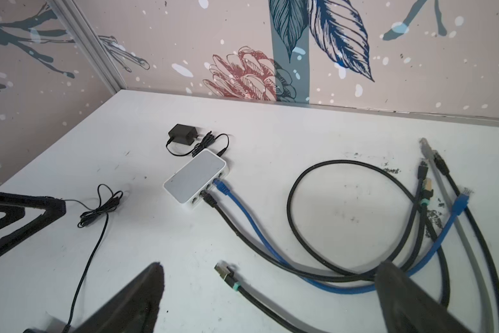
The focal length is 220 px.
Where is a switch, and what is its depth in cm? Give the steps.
Pixel: (196, 177)
Edge pixels: (176, 198), (218, 156)
Size in pixels = √((218 − 176)² + (198 − 156)²) = 59 px
True size ≈ 10.0 cm
Depth = focal length × true size / size in pixels = 220 × 10.0 / 59 = 37.3 cm
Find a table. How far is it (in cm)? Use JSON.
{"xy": [331, 132], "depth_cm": 44.9}
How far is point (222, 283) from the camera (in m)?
0.289
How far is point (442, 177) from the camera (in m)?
0.353
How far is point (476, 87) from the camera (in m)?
0.419
